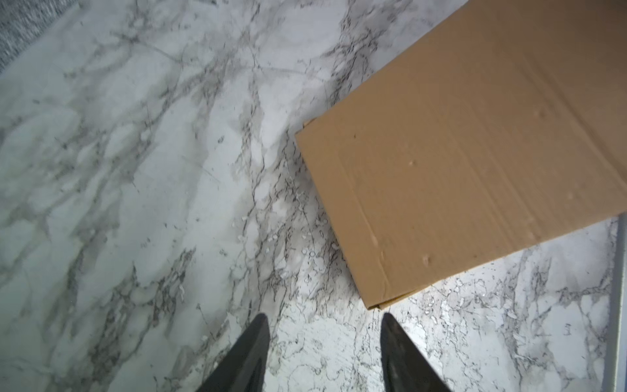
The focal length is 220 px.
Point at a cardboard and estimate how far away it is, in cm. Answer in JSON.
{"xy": [467, 158], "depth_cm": 13.5}
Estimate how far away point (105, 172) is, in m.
0.217
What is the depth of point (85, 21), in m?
0.264
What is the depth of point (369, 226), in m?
0.158
